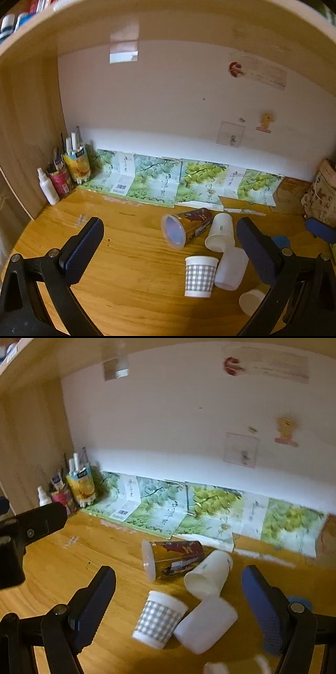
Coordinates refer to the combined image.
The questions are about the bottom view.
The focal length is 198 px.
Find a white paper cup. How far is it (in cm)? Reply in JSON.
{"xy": [208, 574], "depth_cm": 32.3}
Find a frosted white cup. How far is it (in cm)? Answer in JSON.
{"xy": [205, 623], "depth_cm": 26.4}
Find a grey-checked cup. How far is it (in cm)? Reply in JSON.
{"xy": [160, 623], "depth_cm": 26.4}
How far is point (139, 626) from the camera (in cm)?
26.5
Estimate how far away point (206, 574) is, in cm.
32.3
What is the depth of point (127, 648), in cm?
27.6
